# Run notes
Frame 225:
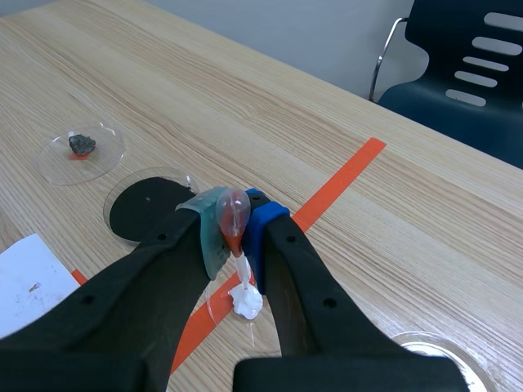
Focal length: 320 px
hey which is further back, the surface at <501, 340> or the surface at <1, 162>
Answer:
The more distant is the surface at <1, 162>.
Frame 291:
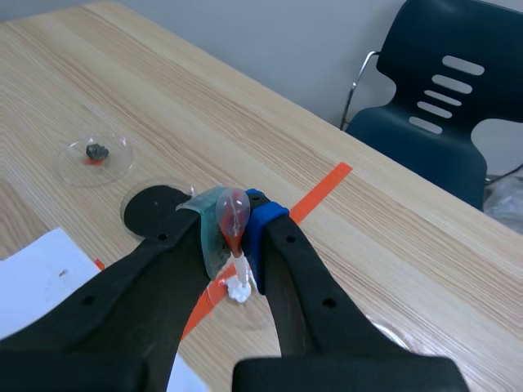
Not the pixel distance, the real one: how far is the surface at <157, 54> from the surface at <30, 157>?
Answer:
roughly 30 centimetres
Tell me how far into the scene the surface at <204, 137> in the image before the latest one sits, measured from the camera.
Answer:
About 37 centimetres from the camera.
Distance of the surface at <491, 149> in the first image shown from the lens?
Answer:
I'd say 79 centimetres.
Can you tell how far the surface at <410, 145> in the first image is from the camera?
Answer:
37 centimetres from the camera.
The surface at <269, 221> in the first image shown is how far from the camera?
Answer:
About 10 centimetres.
